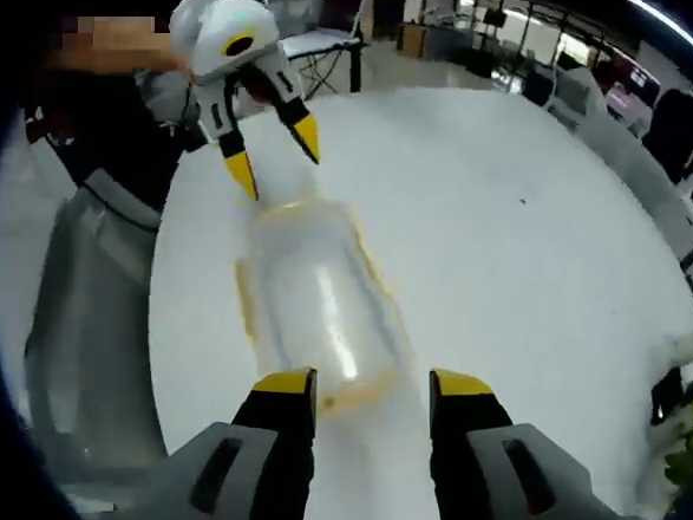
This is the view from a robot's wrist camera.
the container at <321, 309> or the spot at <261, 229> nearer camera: The container at <321, 309>.
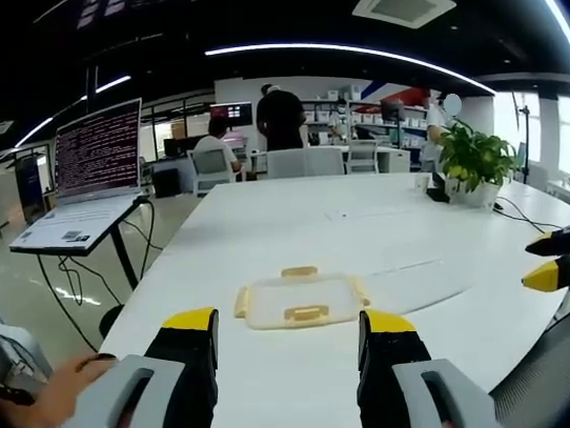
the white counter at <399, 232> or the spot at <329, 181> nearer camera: The white counter at <399, 232>.
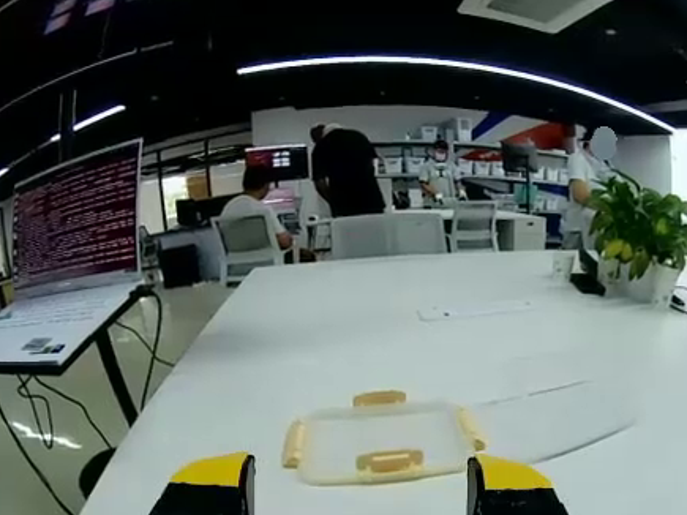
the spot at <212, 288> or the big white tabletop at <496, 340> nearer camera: The big white tabletop at <496, 340>.
